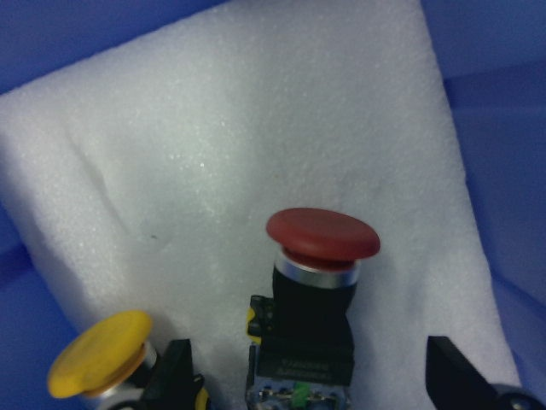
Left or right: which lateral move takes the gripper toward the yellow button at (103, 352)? left
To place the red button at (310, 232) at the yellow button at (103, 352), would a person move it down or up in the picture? down
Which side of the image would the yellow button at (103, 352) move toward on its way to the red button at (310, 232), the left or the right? right
